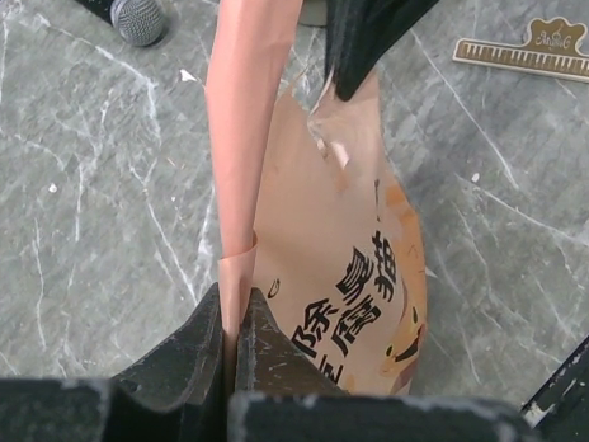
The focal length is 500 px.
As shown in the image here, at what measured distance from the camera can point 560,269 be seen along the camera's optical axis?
380 mm

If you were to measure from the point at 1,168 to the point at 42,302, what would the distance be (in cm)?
16.7

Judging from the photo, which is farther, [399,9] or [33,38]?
[33,38]

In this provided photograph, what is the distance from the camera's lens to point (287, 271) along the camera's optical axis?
170 mm

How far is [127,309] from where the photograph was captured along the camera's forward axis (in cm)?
42.9

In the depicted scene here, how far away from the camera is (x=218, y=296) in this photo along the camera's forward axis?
0.13 meters

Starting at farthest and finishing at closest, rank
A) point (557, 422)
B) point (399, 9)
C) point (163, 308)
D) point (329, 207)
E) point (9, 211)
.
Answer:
point (9, 211) > point (163, 308) > point (557, 422) > point (399, 9) > point (329, 207)

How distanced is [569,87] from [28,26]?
0.58 m

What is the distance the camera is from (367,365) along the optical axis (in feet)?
0.80

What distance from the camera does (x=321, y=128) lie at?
0.752 ft

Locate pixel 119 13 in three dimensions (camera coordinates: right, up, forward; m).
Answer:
(-0.175, 0.208, 0.491)

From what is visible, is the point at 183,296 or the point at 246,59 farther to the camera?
the point at 183,296

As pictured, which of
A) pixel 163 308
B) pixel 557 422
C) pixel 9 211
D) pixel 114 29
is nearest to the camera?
pixel 557 422

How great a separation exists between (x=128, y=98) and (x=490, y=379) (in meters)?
0.42

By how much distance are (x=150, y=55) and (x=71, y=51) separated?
0.335 ft

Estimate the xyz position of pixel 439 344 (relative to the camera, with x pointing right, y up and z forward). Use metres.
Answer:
(0.108, -0.093, 0.376)

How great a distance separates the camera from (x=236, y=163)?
0.10 m

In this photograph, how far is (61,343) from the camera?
0.43 metres

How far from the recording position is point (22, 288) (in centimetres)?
45.5

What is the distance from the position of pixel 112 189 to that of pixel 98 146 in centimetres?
5.5

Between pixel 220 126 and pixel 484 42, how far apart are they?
1.350 ft

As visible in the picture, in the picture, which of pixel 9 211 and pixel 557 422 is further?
pixel 9 211

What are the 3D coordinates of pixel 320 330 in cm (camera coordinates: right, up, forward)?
(1.0, -4.3, 19.5)
